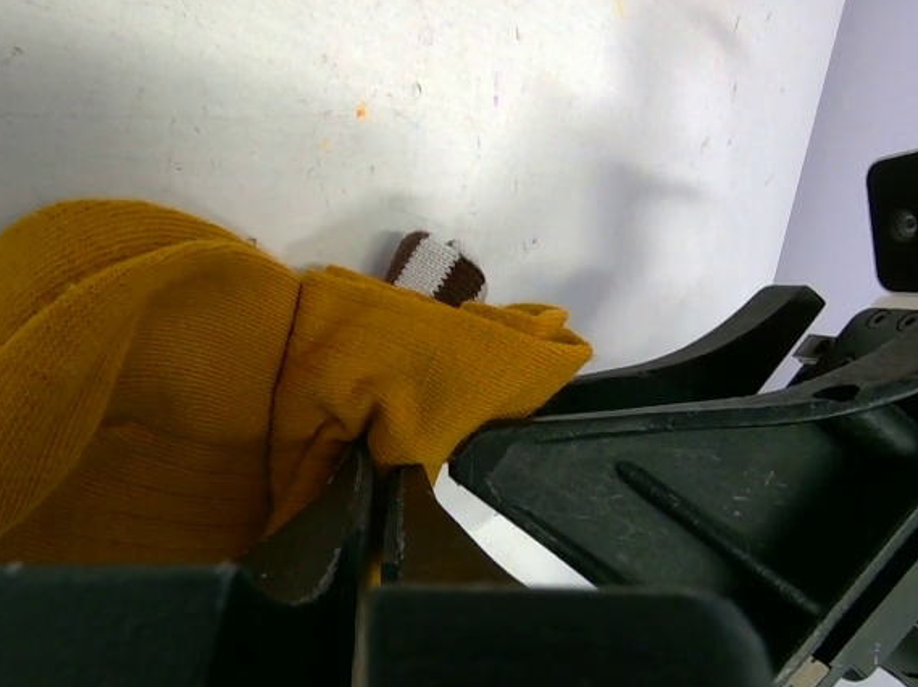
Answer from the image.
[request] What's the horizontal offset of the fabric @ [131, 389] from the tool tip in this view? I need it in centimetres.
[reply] 4.8 left
